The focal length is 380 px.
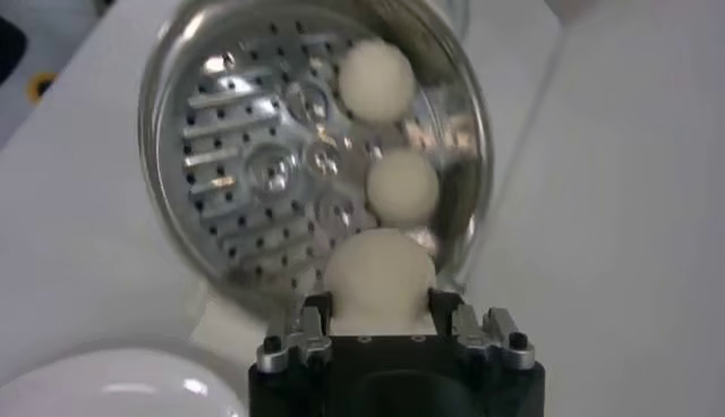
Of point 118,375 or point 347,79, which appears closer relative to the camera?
point 347,79

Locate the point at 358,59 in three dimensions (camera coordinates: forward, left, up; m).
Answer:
(0.342, 0.007, 0.140)

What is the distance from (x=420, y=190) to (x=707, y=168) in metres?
0.325

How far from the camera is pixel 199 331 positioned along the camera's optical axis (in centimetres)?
26.5

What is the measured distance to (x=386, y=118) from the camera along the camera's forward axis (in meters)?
0.368

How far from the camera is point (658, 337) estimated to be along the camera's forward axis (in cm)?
36.2

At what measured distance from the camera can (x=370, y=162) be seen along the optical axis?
37.7 centimetres

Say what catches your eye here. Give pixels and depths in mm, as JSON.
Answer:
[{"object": "steamer tray", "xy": [245, 170], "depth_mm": 324}]

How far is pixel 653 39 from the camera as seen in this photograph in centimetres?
56.5

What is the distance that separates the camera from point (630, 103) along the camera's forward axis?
530 mm

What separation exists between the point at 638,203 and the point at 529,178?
0.176m

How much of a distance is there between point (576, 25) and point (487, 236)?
47.5 centimetres

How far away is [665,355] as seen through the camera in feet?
1.150

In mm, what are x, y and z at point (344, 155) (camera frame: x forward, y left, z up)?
(365, 21, 55)

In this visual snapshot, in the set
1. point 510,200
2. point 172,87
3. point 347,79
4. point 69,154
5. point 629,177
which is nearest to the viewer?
point 172,87

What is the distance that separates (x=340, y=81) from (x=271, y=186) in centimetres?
12.0

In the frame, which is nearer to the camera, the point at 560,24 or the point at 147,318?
the point at 147,318

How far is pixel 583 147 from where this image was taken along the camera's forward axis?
55.2cm
